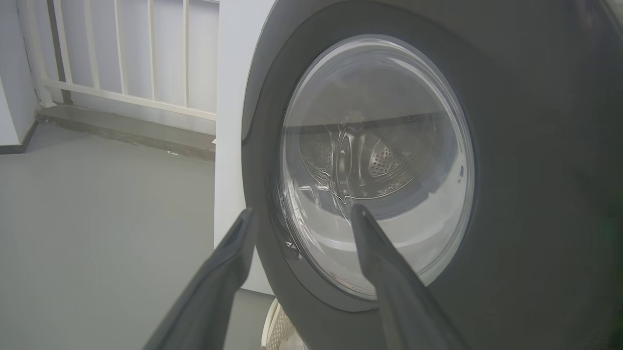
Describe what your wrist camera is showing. Two dark gripper fingers point towards the round, see-through door of a front-loading washing machine, with a grey floor and a white railing off to the left.
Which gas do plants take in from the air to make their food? Plants take in carbon dioxide.
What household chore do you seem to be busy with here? Doing the laundry
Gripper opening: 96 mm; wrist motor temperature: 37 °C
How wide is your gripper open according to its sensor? The gripper opening reads 96 mm.
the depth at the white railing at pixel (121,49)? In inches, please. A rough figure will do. Depth: 44 inches.
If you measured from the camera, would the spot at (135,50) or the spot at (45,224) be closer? That would be the spot at (45,224).
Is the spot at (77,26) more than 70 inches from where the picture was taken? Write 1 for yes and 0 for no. 0
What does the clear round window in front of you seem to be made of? Glass or clear plastic
